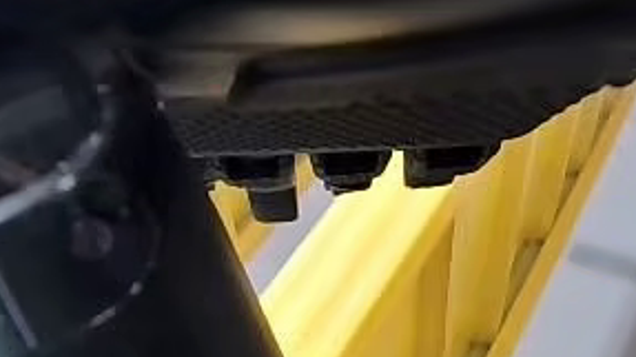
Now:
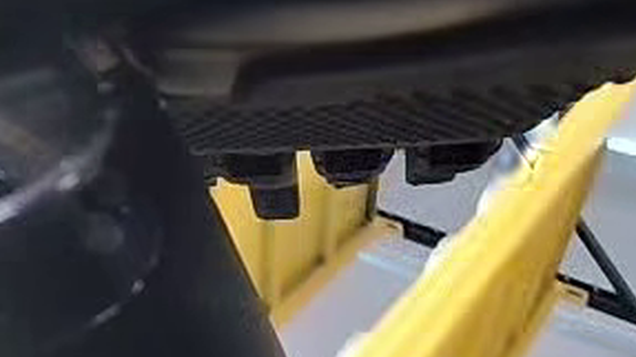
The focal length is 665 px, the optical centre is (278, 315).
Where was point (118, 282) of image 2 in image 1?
on the gripper
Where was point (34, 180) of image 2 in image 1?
on the gripper
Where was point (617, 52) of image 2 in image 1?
on the gripper
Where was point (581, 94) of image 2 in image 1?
on the gripper
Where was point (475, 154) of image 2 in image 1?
on the gripper
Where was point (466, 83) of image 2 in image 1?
on the gripper
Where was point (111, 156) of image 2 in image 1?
on the gripper
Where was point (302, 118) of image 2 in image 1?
on the gripper
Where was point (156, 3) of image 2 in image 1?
on the gripper
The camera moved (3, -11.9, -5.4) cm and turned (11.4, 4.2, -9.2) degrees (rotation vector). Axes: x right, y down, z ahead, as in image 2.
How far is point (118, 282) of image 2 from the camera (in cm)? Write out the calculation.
In image 1: it moves with the camera, so can't triangulate
Depth by eye ≈ 6.0 cm
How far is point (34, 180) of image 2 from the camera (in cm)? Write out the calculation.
In image 1: it moves with the camera, so can't triangulate
Depth by eye ≈ 5.7 cm
